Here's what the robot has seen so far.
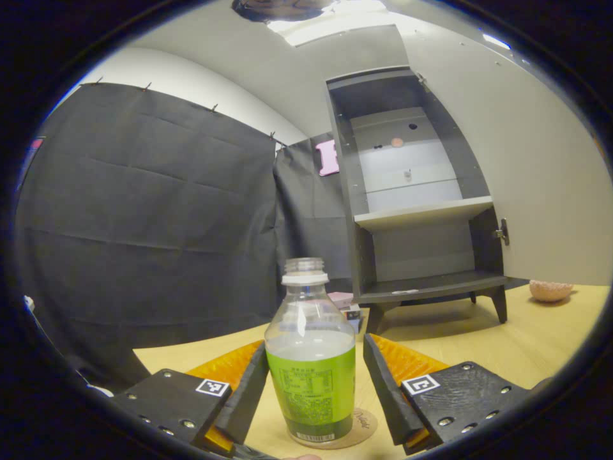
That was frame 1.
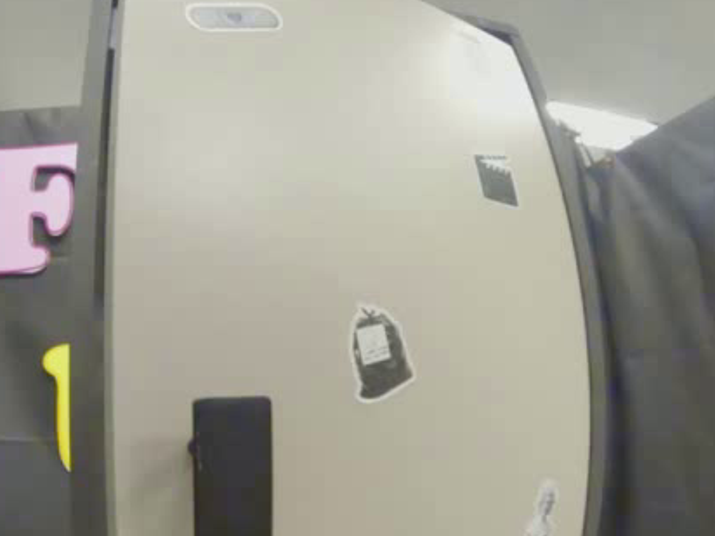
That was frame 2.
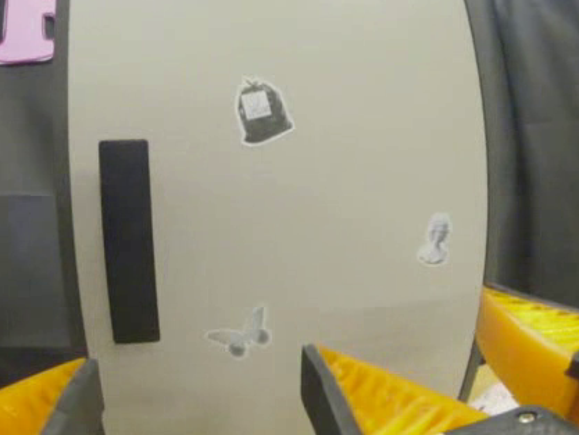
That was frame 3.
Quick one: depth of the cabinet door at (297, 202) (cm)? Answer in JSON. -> {"value_cm": 35}
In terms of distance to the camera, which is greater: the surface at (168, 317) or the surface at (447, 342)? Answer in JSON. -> {"value": "surface at (447, 342)"}
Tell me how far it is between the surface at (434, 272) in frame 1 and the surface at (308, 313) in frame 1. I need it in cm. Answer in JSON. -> {"value_cm": 69}
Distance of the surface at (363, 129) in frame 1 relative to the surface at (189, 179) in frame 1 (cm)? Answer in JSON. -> {"value_cm": 93}
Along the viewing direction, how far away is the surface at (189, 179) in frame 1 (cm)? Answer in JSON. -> {"value_cm": 95}
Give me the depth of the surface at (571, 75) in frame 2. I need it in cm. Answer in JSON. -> {"value_cm": 309}
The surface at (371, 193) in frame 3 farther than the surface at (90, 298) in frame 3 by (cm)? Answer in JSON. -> {"value_cm": 6}
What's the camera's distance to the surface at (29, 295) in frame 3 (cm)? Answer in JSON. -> {"value_cm": 89}
